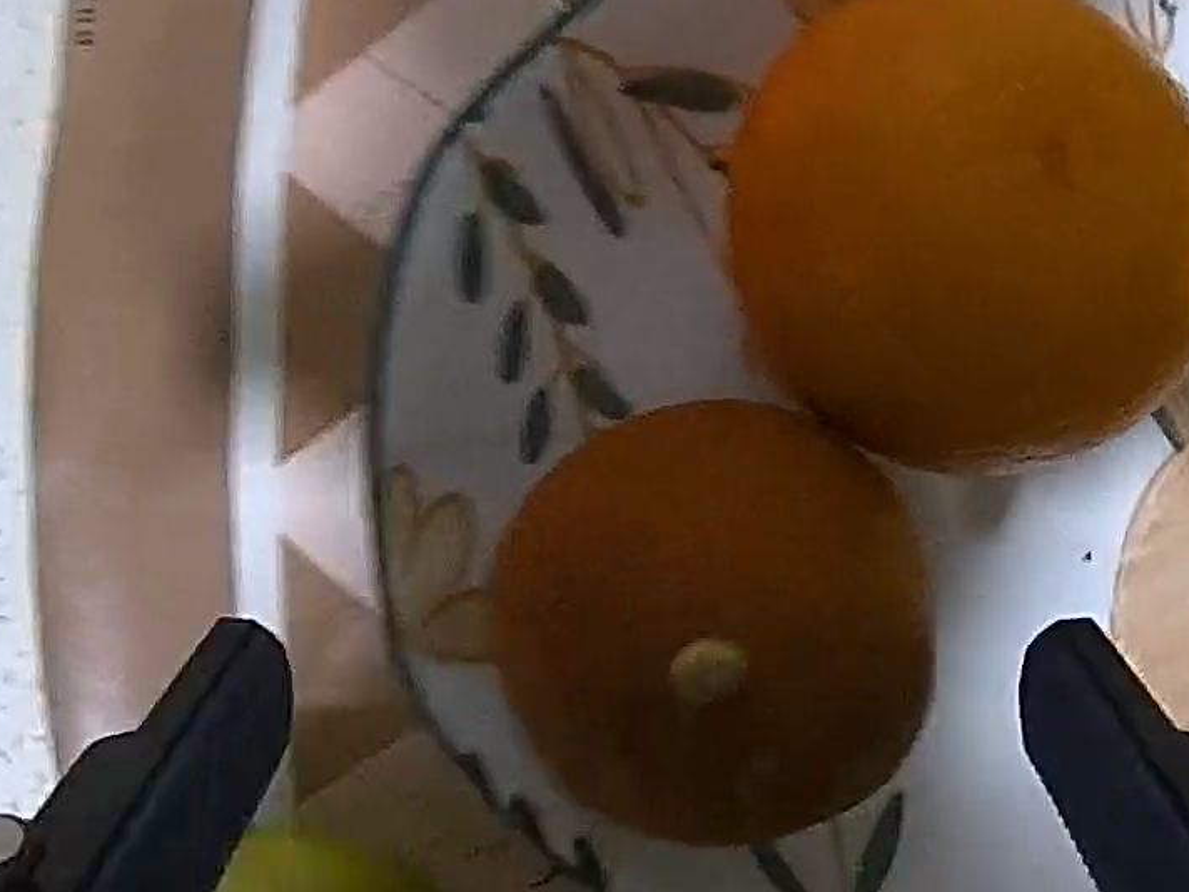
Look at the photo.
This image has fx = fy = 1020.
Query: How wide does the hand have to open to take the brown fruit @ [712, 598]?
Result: Roughly 0.047 meters.
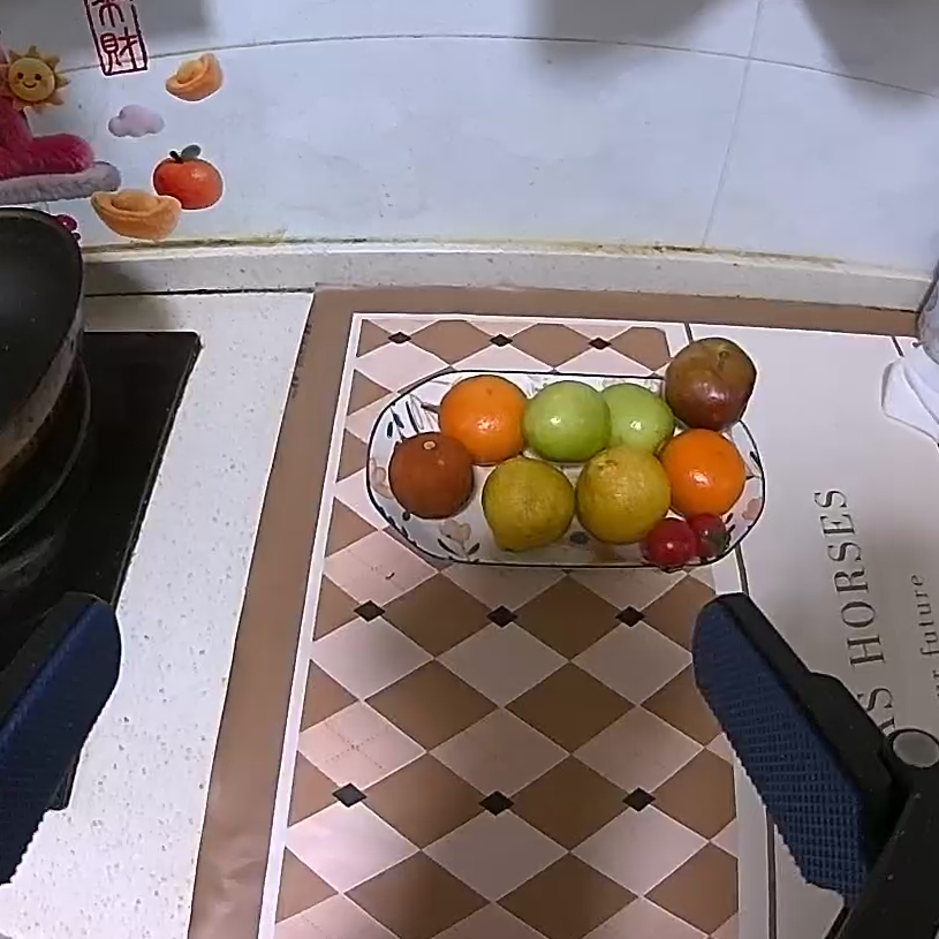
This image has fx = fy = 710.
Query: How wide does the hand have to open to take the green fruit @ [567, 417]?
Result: Roughly 0.056 meters.
